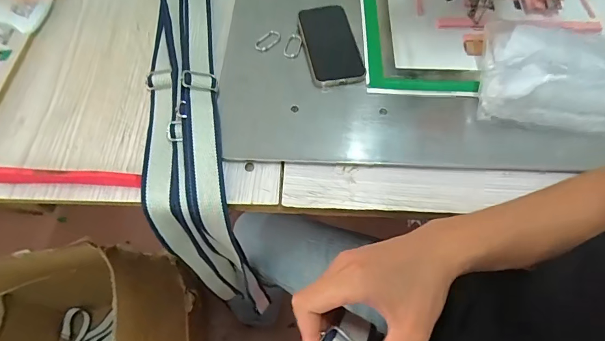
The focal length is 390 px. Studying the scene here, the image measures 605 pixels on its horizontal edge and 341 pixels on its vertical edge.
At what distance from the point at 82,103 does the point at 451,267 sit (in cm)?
48.8

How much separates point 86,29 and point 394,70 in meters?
0.455

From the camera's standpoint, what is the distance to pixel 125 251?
0.748 metres

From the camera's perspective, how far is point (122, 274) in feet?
2.321

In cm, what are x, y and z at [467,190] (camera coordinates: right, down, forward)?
(19.2, 2.3, 45.3)

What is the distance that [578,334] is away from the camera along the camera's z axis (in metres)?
0.276

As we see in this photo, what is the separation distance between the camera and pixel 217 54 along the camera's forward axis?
521 millimetres

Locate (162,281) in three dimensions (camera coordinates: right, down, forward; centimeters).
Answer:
(-29.0, 22.9, 80.3)

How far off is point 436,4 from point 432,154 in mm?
221

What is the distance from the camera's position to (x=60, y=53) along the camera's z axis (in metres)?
0.556

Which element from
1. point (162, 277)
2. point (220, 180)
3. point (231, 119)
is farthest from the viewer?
point (162, 277)

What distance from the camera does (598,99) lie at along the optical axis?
0.455 metres

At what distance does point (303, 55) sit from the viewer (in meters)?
0.536

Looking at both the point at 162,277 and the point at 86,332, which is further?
the point at 86,332

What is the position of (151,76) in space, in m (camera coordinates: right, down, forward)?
(-0.199, -0.124, 0.512)

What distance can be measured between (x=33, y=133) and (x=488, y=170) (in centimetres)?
56.5

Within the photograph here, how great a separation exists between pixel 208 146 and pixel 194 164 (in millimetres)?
28

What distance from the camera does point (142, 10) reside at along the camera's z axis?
58.4 centimetres

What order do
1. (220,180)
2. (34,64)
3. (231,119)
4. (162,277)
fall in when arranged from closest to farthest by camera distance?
(220,180) < (231,119) < (34,64) < (162,277)

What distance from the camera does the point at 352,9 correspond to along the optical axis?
560 millimetres

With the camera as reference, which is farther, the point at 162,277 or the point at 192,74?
the point at 162,277

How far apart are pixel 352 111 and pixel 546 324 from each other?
0.979 feet

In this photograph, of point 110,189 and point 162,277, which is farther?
point 162,277
